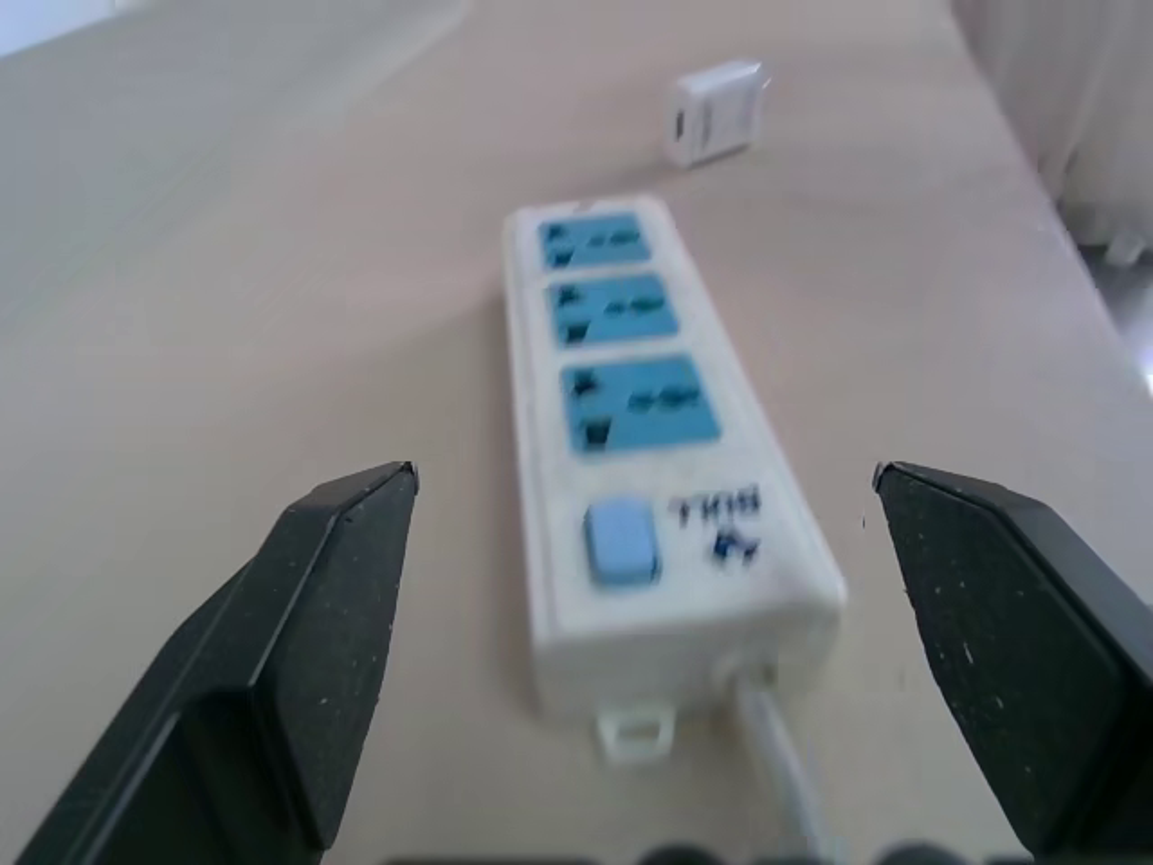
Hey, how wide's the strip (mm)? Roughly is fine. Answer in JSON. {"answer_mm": 55}
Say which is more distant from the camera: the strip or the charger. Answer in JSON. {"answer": "charger"}
